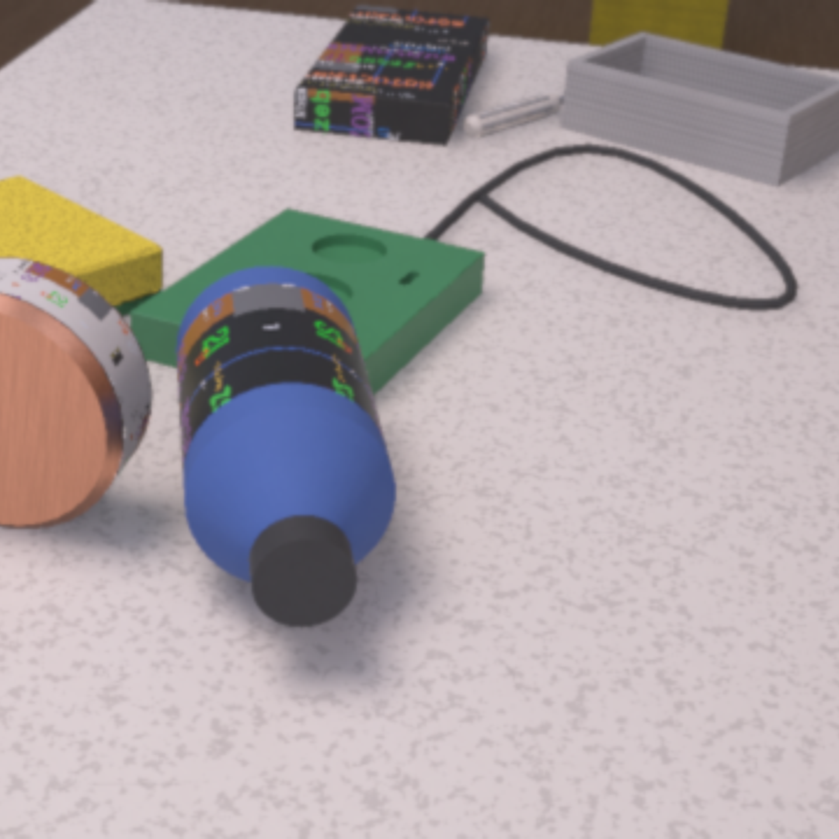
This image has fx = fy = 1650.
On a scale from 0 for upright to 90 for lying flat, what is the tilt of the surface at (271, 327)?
85°
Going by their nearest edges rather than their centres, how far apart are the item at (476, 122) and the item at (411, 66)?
0.6 centimetres
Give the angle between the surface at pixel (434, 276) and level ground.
1°
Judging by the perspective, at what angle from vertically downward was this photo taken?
62°
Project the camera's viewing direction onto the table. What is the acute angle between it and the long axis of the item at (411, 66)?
7°
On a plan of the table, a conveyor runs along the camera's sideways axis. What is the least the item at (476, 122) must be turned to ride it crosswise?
41°
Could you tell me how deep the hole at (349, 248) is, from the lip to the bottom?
0.5 centimetres
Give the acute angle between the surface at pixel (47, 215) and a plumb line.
90°
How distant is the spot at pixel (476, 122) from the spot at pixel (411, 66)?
6.6 centimetres
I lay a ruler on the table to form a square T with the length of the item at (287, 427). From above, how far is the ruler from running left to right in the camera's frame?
11°
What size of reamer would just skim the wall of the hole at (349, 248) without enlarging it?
3.3 centimetres
